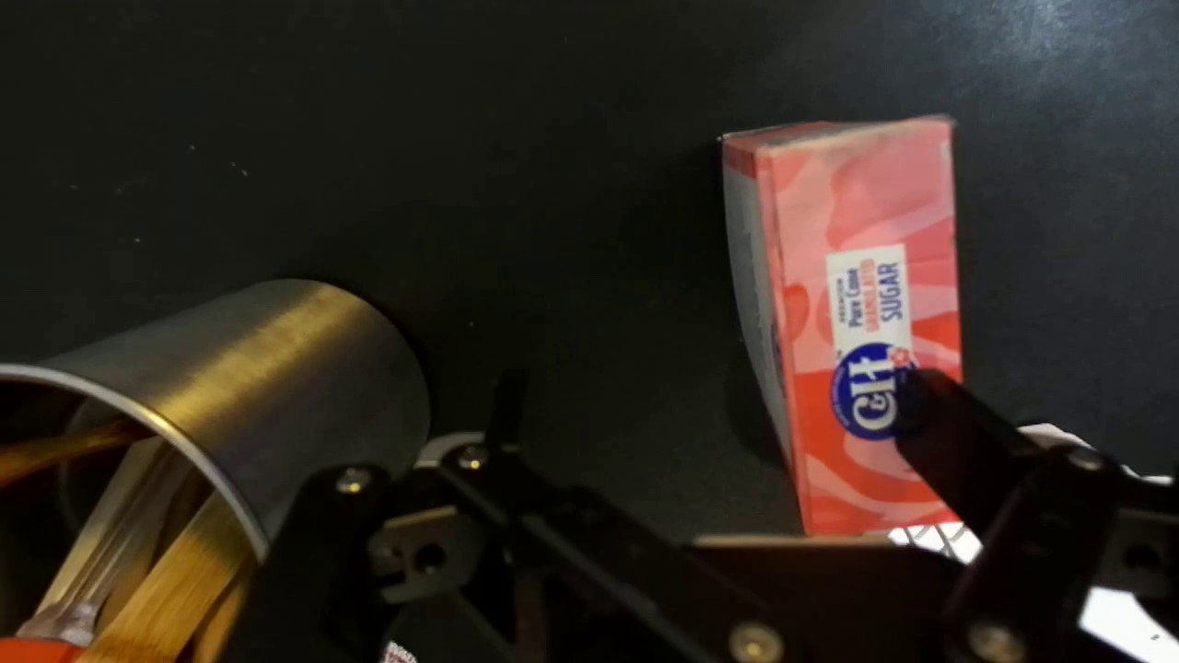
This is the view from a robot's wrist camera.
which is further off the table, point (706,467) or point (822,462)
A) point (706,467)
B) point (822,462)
B
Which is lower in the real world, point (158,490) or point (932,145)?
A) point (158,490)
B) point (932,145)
A
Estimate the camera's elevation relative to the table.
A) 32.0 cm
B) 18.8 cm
A
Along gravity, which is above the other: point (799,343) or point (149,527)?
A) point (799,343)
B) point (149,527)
A
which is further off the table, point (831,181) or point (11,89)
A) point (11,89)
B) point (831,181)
B
